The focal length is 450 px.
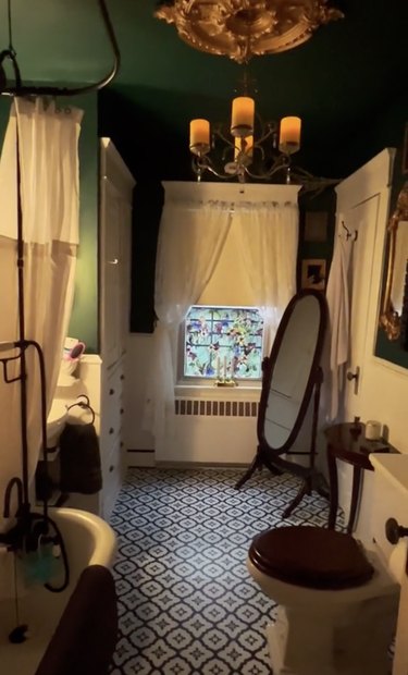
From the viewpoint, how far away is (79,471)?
7.47 feet

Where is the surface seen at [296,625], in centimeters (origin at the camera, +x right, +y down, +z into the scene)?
(36, 113, 175)

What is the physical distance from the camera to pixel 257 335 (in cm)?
383

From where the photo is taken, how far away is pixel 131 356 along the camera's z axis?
3729 mm

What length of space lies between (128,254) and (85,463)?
5.87 feet

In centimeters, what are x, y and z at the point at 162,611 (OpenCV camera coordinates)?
(-20, 130, 212)

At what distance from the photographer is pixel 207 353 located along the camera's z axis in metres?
3.84

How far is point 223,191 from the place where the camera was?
353cm

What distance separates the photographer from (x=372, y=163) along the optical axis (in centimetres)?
268

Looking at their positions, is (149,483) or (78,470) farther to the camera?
(149,483)

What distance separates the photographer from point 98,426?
2.57 metres

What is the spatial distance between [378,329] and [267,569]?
152 cm

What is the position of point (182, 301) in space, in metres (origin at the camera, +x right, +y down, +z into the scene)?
(-0.17, -0.29, 3.59)

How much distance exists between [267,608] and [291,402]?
1425 millimetres

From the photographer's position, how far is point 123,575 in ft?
7.78

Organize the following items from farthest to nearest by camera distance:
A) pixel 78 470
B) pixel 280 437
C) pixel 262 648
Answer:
pixel 280 437
pixel 78 470
pixel 262 648

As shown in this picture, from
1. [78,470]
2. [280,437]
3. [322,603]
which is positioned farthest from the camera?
[280,437]

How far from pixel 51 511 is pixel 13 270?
0.99 metres

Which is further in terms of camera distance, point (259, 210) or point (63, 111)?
point (259, 210)

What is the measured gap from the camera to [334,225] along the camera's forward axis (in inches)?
141

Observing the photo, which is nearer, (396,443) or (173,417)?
(396,443)

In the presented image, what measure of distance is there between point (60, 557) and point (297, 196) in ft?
9.75

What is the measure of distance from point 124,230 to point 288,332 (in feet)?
4.77
